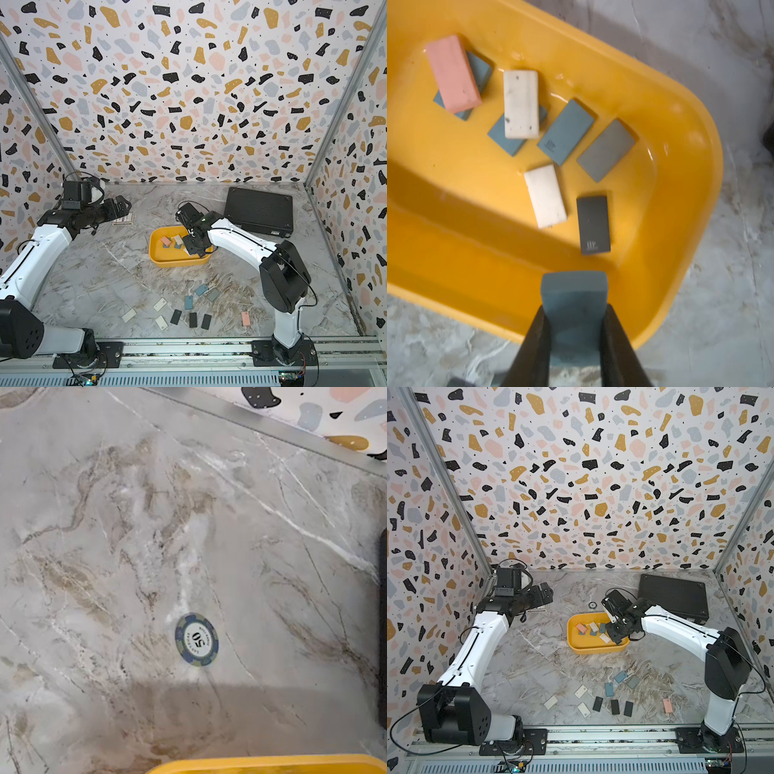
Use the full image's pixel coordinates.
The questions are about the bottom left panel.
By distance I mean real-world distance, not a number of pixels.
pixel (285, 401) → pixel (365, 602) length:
21 centimeters
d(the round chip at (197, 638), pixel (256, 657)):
6 centimeters
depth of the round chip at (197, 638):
40 centimeters
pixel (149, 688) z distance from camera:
37 centimeters
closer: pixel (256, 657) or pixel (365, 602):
pixel (256, 657)
